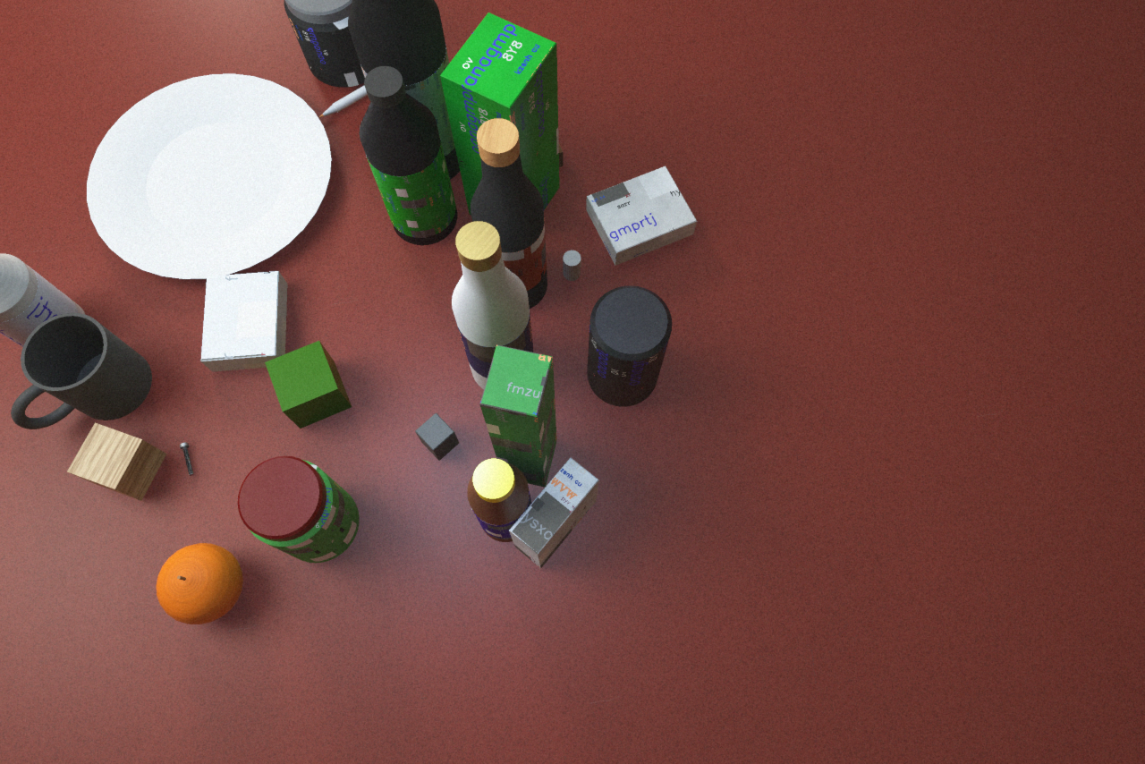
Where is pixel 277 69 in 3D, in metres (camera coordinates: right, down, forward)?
(-0.319, -0.339, 0.897)

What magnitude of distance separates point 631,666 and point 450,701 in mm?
151

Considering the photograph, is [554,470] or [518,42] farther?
[554,470]

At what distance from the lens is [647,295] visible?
0.669m

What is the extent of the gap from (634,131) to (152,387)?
538 millimetres

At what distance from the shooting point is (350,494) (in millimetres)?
735

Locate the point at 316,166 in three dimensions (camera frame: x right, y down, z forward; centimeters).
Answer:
(-25.9, -21.7, 83.6)

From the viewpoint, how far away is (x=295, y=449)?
749 mm

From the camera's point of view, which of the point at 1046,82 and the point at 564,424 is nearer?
the point at 564,424

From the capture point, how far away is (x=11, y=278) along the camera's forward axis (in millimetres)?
694

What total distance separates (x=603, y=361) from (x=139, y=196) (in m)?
0.516

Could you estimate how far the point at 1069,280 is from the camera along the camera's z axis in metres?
0.812

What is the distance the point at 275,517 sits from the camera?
614 mm

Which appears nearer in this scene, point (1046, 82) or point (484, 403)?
point (484, 403)

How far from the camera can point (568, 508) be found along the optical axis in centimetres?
64.9

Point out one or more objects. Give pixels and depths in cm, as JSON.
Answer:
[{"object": "bottle", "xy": [512, 206], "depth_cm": 64.4}, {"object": "block", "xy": [308, 385], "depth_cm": 71.7}]

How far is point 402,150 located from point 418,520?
31.6 centimetres

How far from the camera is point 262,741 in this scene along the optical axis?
2.181 ft
